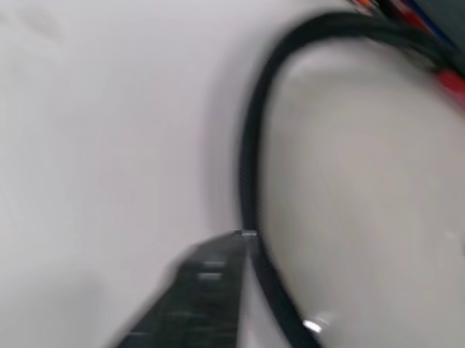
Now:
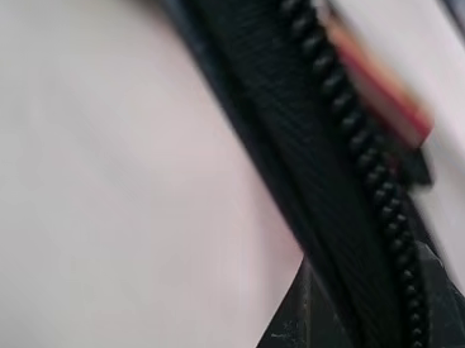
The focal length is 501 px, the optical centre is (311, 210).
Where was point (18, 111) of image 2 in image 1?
[367, 138]
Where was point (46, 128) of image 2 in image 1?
[382, 149]
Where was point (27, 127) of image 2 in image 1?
[372, 148]
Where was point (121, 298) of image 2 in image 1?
[430, 269]
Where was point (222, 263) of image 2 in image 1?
out of view
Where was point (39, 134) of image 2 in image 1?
[379, 153]
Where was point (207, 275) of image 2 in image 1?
out of view
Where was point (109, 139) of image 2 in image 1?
[416, 158]
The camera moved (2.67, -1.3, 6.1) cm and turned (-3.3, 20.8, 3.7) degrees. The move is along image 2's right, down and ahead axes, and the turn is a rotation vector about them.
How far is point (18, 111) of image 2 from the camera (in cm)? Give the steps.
In image 1: (367, 138)
Lens distortion: small
With the camera's turn undone = (367, 138) rotated by (3.3, -20.8, -3.7) degrees = (176, 108)
Parallax in x = 176 − 18 = 158 px
Pixels from centre = 176 − 311 = -135 px
Depth = (focal length × move right − pixels from centre × move ahead) / parallax = (501 × 2.67 − (-135) × 6.1) / 158 = (1337.67 − (-823.5)) / 158 = 2161.17 / 158 = 13.7 cm
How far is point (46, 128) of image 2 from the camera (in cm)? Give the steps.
In image 1: (382, 149)
Lens distortion: small
With the camera's turn undone = (382, 149) rotated by (3.3, -20.8, -3.7) degrees = (192, 119)
Parallax in x = 192 − 46 = 146 px
Pixels from centre = 192 − 311 = -119 px
Depth = (focal length × move right − pixels from centre × move ahead) / parallax = (501 × 2.67 − (-119) × 6.1) / 146 = (1337.67 − (-725.9)) / 146 = 2063.57 / 146 = 14.1 cm
